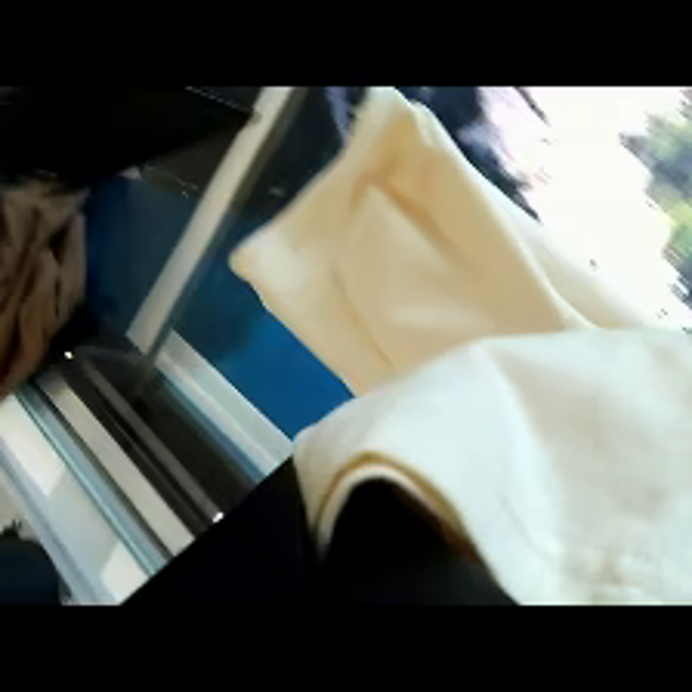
Input: Depth ordering question: the spot at (x=659, y=236) in front of the spot at (x=91, y=202) relative to the camera? (yes/no)
Output: yes
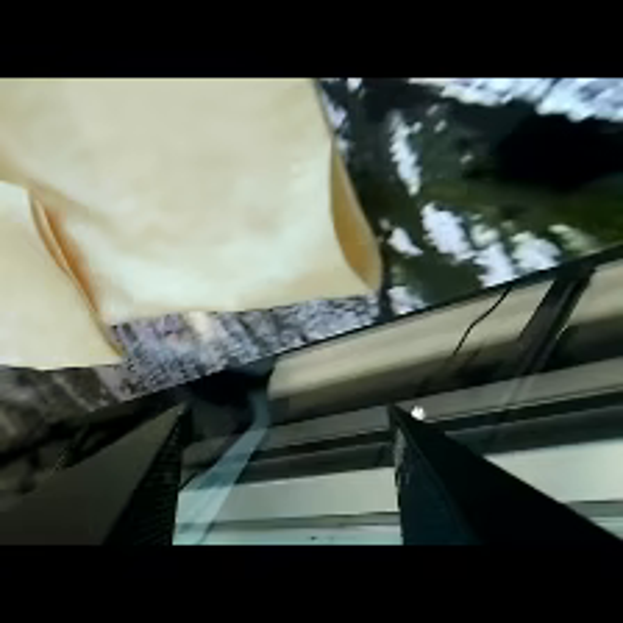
Input: Depth ordering question: the spot at (x=349, y=257) in front of the spot at (x=29, y=301) relative to the camera? (yes/no)
Output: yes
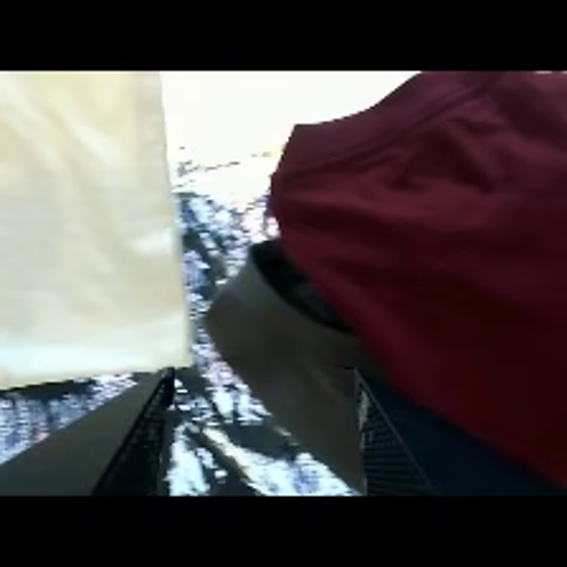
Input: Depth ordering question: the spot at (x=337, y=150) in front of the spot at (x=191, y=256) relative to the camera? (yes/no)
Output: yes
